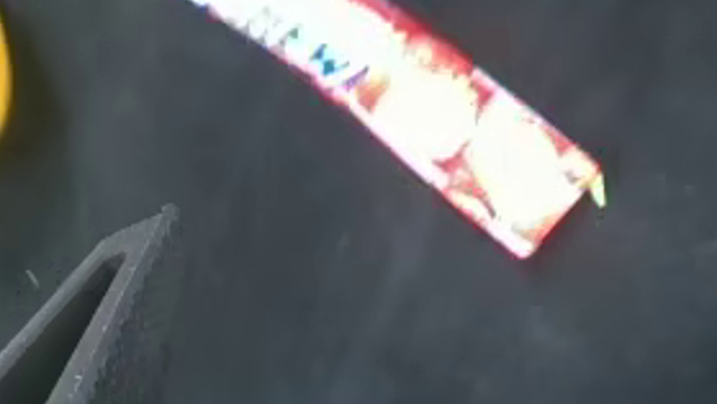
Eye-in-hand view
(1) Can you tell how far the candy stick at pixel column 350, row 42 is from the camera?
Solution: 19.7 centimetres.
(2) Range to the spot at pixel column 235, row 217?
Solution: 23.1 centimetres.
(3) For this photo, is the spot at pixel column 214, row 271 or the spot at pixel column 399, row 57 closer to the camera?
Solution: The spot at pixel column 399, row 57.
